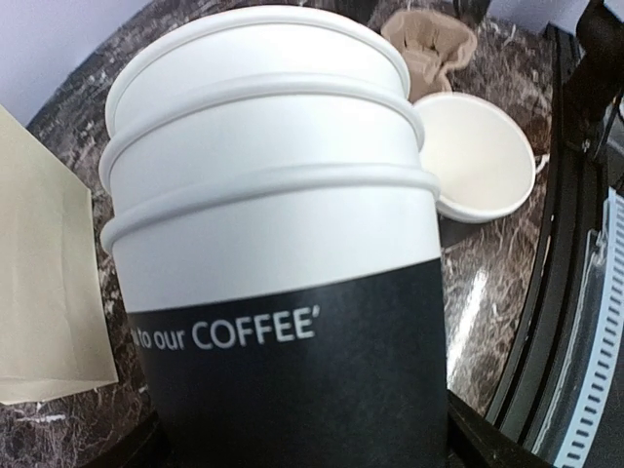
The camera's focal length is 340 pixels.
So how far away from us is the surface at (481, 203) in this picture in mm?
That's 162 millimetres.
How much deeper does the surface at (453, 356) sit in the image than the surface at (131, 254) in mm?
Depth difference is 173 millimetres.
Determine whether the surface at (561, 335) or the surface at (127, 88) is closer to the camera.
It looks like the surface at (127, 88) is nearer.
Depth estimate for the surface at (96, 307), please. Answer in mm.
That's 259 millimetres.
